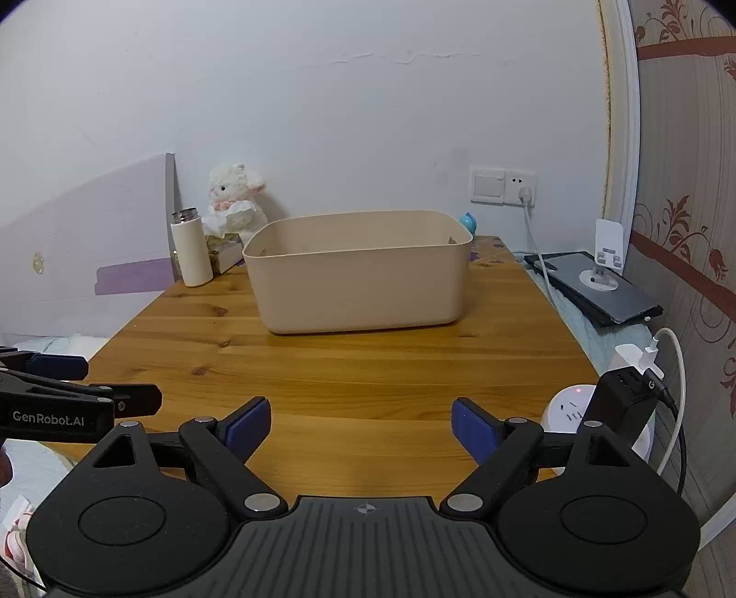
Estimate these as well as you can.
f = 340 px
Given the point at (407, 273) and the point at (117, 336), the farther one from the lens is the point at (117, 336).
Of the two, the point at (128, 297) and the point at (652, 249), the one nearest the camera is the point at (652, 249).
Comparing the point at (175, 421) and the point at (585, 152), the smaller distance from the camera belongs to the point at (175, 421).
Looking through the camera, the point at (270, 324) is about 43.3 cm away.
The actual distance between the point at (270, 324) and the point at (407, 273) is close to 18.5 cm.
